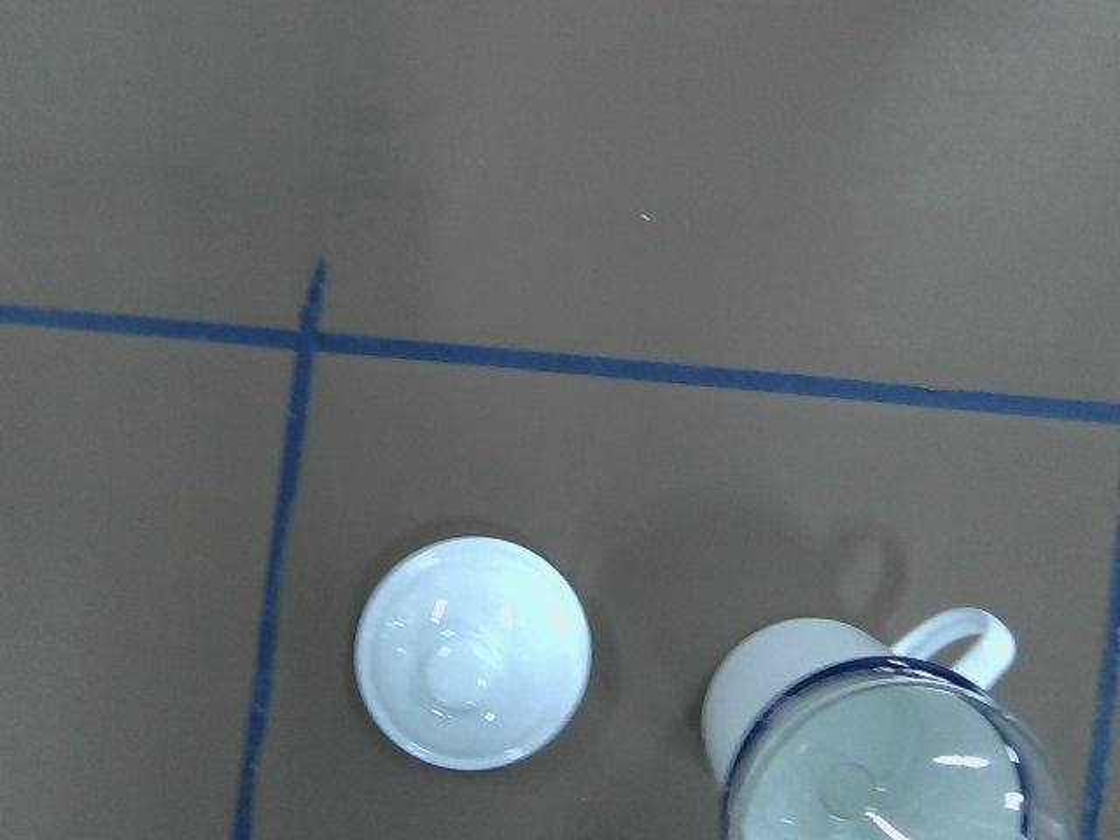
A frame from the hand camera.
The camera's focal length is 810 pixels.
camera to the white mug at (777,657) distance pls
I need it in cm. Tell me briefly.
The camera is 34.1 cm from the white mug at (777,657).
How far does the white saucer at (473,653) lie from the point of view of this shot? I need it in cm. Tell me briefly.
Estimated at 36.4 cm.
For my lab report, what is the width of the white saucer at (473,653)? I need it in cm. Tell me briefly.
Close to 10.6 cm.
